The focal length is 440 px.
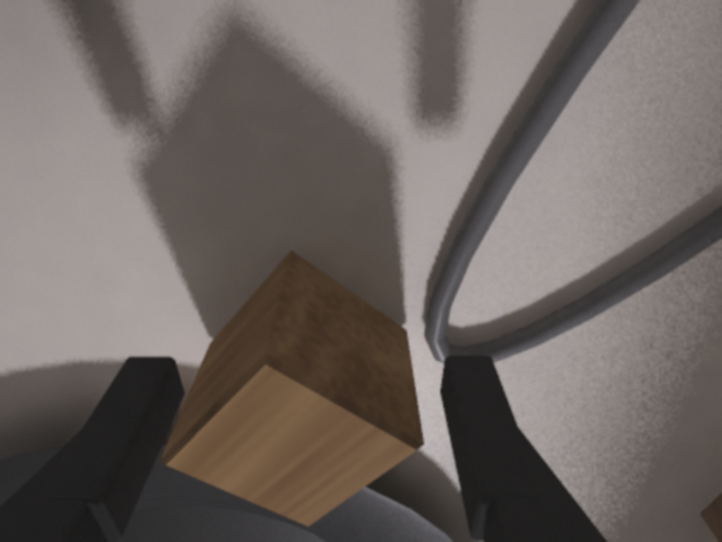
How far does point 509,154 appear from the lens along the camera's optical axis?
104 millimetres

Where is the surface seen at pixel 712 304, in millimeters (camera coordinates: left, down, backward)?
(-108, 10, -135)

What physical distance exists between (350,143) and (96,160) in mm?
63

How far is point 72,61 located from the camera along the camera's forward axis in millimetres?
98

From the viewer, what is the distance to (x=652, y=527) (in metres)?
0.201

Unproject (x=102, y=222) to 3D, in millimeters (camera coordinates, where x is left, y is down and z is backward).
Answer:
(70, -13, -118)

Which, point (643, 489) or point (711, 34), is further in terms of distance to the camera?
point (643, 489)

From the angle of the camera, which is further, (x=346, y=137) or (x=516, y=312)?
(x=516, y=312)

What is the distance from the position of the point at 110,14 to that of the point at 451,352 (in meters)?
0.122

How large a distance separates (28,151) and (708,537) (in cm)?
30.5

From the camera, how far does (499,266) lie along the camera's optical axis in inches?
4.99

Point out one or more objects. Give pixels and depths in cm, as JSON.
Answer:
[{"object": "block", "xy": [299, 398], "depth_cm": 9.1}]

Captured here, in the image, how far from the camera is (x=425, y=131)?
107 millimetres

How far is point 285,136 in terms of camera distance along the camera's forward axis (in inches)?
4.20

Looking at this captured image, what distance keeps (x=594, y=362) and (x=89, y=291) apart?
161mm

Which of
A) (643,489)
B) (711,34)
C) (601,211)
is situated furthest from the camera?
(643,489)

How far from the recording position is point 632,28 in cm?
9.5

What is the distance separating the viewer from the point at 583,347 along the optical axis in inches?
5.65
